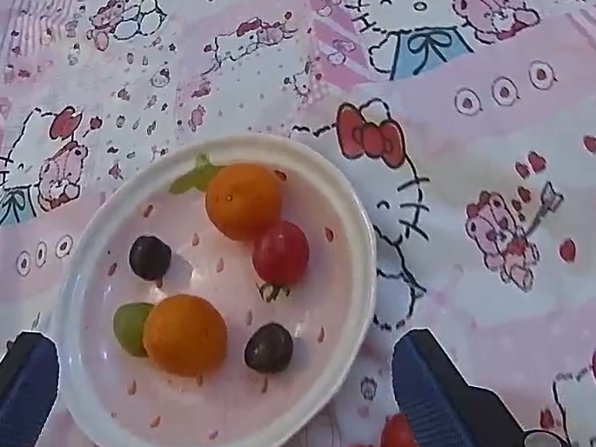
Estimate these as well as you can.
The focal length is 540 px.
<question>Hey, can you tell me if the cherry tomato at column 279, row 253 is wider than 0.018 m?</question>
<answer>Yes.</answer>
<question>Within the camera frame, is the cherry tomato at column 279, row 253 situated up or down from the pink cartoon-print bedcover at column 595, row 143?</question>
<answer>down</answer>
<question>Moving the pink cartoon-print bedcover at column 595, row 143 horizontally to reach the cherry tomato at column 279, row 253: right or left?</question>
<answer>left</answer>
